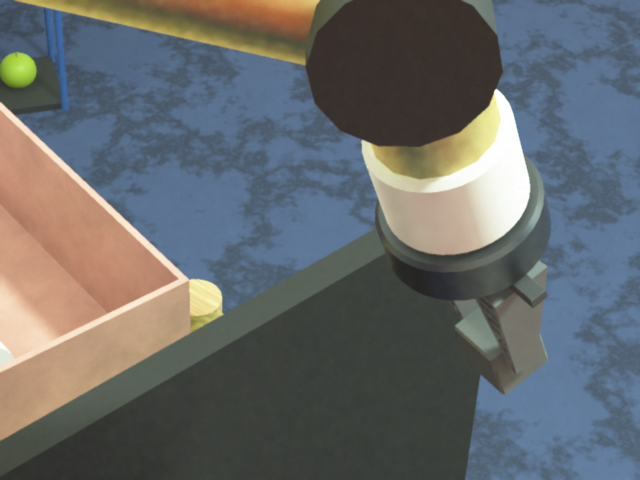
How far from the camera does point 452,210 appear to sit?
67.6 centimetres

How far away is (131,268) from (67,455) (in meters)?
0.428

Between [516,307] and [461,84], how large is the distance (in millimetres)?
162

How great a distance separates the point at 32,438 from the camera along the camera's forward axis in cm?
81.0

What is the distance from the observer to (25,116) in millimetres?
3068

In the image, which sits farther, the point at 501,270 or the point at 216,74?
the point at 216,74

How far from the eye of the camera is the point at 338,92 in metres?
0.608

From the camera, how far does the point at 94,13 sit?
625 millimetres

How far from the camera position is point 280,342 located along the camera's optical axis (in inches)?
35.47

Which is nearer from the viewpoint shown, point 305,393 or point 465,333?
point 465,333

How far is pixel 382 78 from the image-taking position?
604 mm

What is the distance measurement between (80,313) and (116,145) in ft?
5.661

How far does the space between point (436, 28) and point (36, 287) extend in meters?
0.804

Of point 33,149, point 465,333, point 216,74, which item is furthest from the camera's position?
point 216,74

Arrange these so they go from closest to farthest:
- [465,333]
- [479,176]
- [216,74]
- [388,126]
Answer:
[388,126] < [479,176] < [465,333] < [216,74]

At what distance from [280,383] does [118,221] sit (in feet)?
1.117

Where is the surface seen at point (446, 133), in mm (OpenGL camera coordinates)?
(50, 42, -621)

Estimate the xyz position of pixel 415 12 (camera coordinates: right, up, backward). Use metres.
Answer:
(0.035, 0.084, -0.585)

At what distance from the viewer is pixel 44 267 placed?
1.353 metres

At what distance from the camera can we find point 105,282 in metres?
1.291

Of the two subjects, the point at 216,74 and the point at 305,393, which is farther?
the point at 216,74

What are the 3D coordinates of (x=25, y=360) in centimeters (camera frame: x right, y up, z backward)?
(-20.5, -8.4, -110.6)

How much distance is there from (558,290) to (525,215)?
206.8 centimetres
